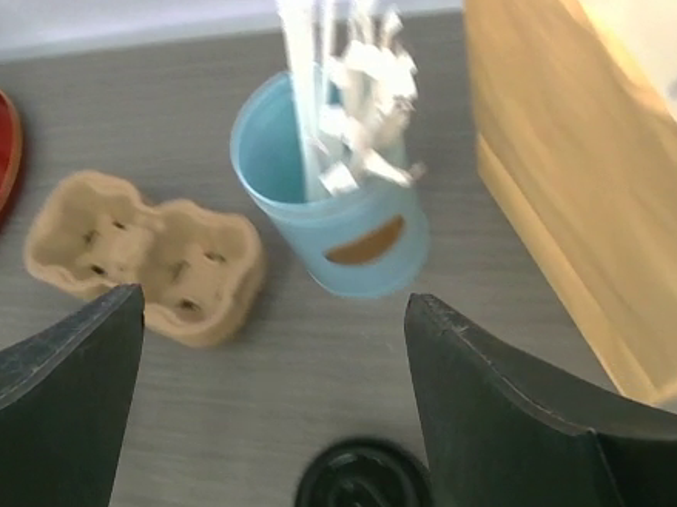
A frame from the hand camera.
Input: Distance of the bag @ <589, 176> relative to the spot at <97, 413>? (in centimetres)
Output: 25.1 centimeters
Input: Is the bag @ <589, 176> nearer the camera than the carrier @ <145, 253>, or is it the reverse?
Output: the bag
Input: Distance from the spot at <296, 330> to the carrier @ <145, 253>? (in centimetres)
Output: 13.5 centimeters
